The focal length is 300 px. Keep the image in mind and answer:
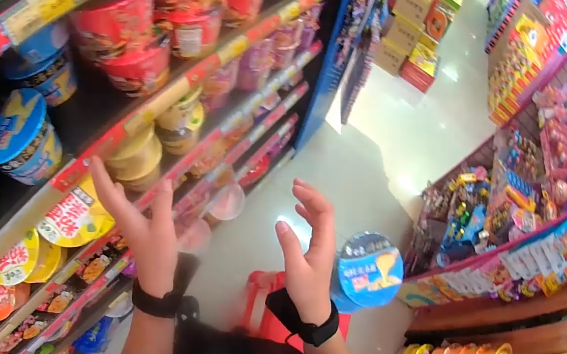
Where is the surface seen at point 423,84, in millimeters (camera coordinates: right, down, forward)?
(1175, -714, 2190)

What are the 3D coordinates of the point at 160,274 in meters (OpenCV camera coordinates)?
(-0.119, 0.100, 0.274)

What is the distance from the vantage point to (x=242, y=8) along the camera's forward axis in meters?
0.52

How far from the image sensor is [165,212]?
0.28 meters

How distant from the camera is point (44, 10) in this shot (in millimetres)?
194

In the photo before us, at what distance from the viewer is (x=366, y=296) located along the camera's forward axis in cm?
48.4

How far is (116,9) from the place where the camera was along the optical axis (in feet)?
0.90

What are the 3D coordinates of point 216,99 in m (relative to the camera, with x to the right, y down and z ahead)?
(-0.169, -0.202, 0.750)

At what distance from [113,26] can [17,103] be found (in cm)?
19.2

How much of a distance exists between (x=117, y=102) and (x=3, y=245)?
380mm

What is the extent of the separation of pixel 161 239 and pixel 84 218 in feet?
0.83

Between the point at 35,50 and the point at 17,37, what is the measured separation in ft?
0.62

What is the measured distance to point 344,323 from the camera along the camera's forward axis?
3.239 feet

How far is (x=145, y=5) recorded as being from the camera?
32.1 cm

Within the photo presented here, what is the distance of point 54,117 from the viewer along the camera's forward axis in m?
0.42

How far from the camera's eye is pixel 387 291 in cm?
50.0

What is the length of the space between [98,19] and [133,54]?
0.284 feet
